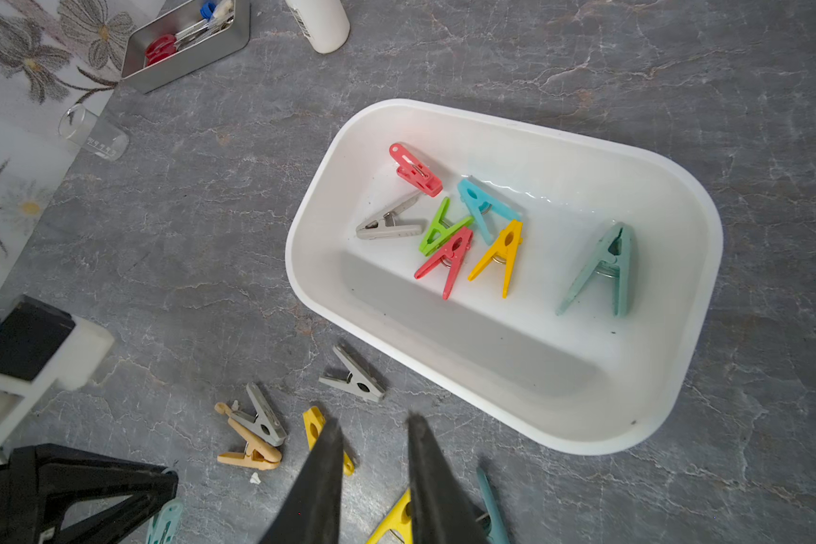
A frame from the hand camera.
**Question:** If the image is cropped to the columns between its left edge and the red clothespin @ (x=414, y=170)'s center, is the teal plastic clothespin @ (x=609, y=261)'s center inside the crop?
**Answer:** no

**Question:** Reading this photo left to right like a line of text, which comes first, the yellow clothespin @ (x=312, y=415) or the teal plastic clothespin @ (x=609, y=261)?
**Answer:** the yellow clothespin

**Question:** In a top-to-bottom list of what's in the photo, would the teal plastic clothespin @ (x=609, y=261) be placed ahead of the red clothespin @ (x=414, y=170)?
**Answer:** no

**Question:** Moving your eyes downward from the top of the picture, which do you hit first: the teal plastic clothespin @ (x=609, y=261) or the yellow clothespin @ (x=312, y=415)?
**Answer:** the teal plastic clothespin

